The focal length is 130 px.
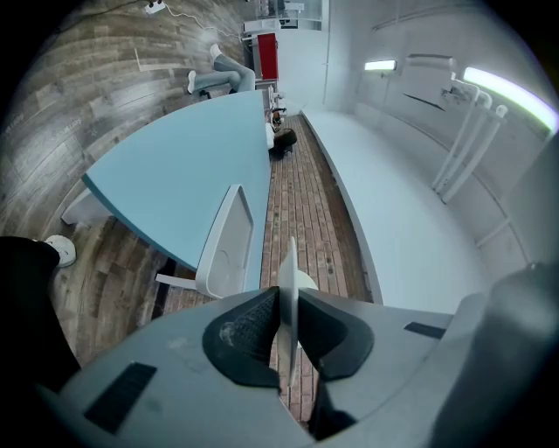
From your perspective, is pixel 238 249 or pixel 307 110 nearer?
pixel 238 249

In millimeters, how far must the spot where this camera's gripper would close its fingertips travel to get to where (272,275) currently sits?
718

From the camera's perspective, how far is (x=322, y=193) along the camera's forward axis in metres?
1.197

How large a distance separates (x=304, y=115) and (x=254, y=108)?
3.441 metres

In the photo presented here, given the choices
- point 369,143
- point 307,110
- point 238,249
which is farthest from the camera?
point 307,110

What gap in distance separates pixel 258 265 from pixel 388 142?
2968 mm

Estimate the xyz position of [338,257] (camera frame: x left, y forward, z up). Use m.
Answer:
(-0.380, 0.828, -0.235)

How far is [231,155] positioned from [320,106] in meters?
4.866

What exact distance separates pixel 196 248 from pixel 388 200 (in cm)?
130.7

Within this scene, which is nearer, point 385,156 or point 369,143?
point 385,156

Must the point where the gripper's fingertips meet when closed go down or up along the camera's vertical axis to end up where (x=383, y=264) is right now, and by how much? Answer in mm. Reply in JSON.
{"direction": "down", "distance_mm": 191}

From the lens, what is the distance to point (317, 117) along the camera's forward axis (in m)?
2.711

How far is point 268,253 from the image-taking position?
2.815 feet

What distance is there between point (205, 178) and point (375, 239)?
3.029 ft

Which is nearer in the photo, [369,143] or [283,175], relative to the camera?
[283,175]

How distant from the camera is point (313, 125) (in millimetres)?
2208

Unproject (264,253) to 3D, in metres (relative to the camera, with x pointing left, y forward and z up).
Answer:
(0.115, 0.858, -0.204)

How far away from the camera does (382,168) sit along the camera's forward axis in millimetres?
1250

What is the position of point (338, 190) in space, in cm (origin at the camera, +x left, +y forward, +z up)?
(-56.2, 122.7, 31.9)

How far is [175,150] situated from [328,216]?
3.409 ft

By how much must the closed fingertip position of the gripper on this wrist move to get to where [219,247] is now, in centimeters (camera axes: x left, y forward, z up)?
(14.3, 16.0, 0.0)

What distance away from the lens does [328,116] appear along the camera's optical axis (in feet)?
9.263

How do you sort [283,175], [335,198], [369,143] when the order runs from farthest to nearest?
[369,143] → [283,175] → [335,198]

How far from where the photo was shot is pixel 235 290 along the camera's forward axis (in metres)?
0.336

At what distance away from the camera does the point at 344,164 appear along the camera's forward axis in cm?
127.1

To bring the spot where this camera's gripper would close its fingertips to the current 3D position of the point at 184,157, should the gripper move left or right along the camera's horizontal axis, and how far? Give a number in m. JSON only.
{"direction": "left", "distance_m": 0.165}

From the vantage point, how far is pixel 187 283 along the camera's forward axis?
646mm
